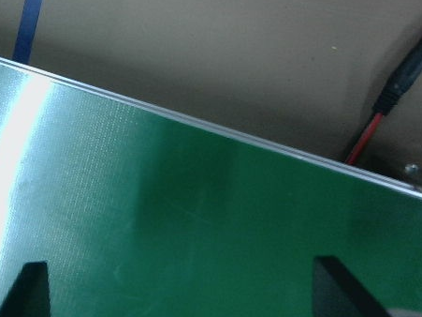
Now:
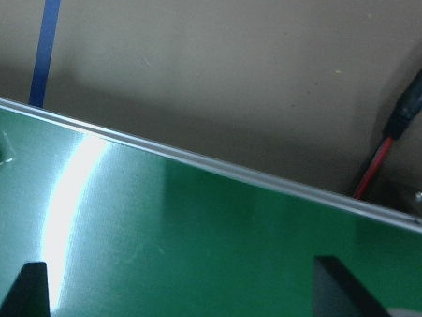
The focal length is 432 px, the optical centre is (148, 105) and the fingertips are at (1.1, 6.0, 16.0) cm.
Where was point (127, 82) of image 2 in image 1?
[119, 47]
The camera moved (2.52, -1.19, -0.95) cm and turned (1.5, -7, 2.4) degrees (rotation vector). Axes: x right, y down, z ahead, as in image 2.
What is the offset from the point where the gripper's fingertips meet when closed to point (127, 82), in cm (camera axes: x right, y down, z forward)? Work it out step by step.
In image 1: (119, 47)
Lens distortion: small
With the camera's turn undone = (119, 47) rotated by (-1.5, 7, -2.4) degrees = (170, 59)
Shift in x = 170 - 127 = 43 px
Pixels from centre = 170 - 148 = 22 px
Depth = (focal length * move right - pixels from centre * move ahead) / shift = (432 * 2.52 - 22 * (-0.95)) / 43 = (1088.64 - (-20.9)) / 43 = 1109.54 / 43 = 25.8 cm
Right of the camera = (x - centre x) * depth / focal length = (127 - 148) * 25.8 / 432 = -1.3 cm
Down from the camera = (y - centre y) * depth / focal length = (82 - 105) * 25.8 / 432 = -1.4 cm
From the fingertips = (right, down, depth) - fingertips = (-1.3, -1.4, 25.8) - (1.1, 6.0, 16.0) = (-2.4, -7.4, 9.8) cm
Would closing now pinch that exact spot? no
